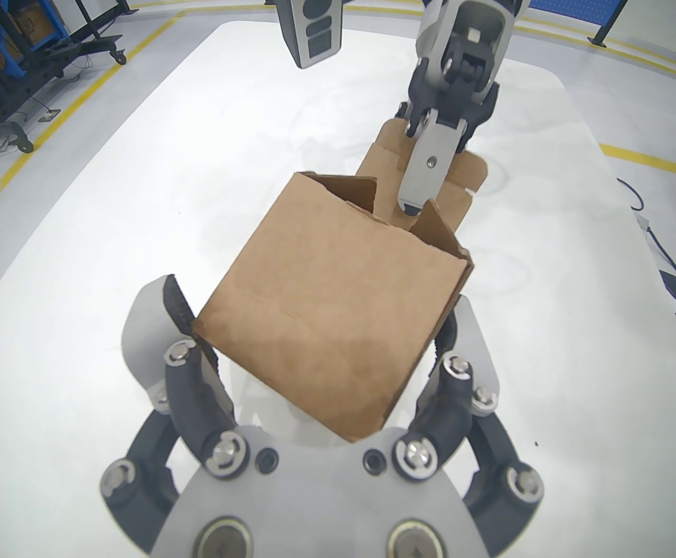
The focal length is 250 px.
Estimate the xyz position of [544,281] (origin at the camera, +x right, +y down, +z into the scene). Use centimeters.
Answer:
(18.9, -0.1, 20.8)

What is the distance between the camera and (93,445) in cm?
14.3

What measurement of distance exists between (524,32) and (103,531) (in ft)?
11.17

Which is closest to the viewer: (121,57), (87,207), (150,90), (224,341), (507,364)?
(224,341)

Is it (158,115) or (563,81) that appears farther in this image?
(563,81)

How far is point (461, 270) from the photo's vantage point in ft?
0.32

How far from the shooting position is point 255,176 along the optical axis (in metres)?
0.25

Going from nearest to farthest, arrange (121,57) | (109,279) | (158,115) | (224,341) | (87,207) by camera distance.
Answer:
(224,341)
(109,279)
(87,207)
(158,115)
(121,57)

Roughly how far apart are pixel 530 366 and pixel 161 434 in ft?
0.73

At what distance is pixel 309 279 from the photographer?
4.01 inches

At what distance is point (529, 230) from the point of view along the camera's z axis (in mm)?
233

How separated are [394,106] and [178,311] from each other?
35.0cm

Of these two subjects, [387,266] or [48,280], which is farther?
[48,280]

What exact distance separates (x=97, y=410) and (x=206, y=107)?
0.34 metres

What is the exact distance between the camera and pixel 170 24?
6.602ft

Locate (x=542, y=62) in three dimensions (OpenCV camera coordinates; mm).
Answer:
(1600, -1616, 1649)

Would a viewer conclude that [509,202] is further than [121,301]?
Yes

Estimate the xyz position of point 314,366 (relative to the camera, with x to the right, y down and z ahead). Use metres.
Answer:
(-0.003, 0.031, 0.093)

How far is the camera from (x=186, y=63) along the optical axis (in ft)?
1.16

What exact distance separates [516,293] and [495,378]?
0.16m

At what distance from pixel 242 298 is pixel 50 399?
0.570 feet

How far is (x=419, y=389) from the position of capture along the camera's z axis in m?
0.17

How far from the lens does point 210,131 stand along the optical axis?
280mm
